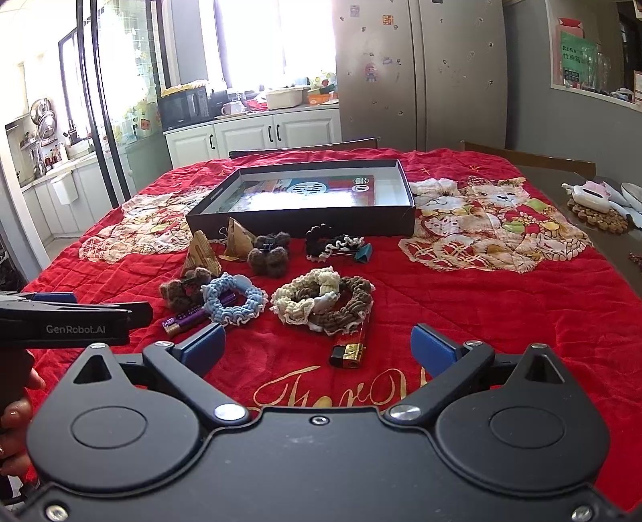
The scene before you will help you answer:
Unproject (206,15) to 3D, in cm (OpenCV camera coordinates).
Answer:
(-92.9, -195.7, 174.5)

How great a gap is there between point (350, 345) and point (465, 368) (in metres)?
0.160

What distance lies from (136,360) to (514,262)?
36.7 centimetres

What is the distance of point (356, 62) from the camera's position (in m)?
1.256

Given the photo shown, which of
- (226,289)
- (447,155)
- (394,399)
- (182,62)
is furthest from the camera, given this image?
(182,62)

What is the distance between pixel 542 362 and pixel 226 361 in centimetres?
22.5

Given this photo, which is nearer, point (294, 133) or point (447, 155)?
point (447, 155)

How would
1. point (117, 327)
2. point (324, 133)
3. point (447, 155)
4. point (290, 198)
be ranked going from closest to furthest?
point (117, 327)
point (290, 198)
point (447, 155)
point (324, 133)

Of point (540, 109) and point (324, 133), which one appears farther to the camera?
point (324, 133)

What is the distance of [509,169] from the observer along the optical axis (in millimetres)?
548

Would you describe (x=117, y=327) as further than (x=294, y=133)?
No

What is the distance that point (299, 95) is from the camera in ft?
6.142

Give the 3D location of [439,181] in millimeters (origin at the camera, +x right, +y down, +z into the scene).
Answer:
(220, -131, 508)

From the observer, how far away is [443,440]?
44 mm

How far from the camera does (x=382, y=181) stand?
52.3 centimetres

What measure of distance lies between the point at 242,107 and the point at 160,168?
33.29 inches

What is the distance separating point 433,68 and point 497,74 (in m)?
0.359

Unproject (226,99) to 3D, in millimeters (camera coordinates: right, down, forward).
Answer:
(-723, -1188, 2029)

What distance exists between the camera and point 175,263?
37.5cm

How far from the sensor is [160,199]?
606 millimetres

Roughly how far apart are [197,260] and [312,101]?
6.089 feet

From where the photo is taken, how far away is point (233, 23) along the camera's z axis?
6.054 feet

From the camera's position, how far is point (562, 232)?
331 mm
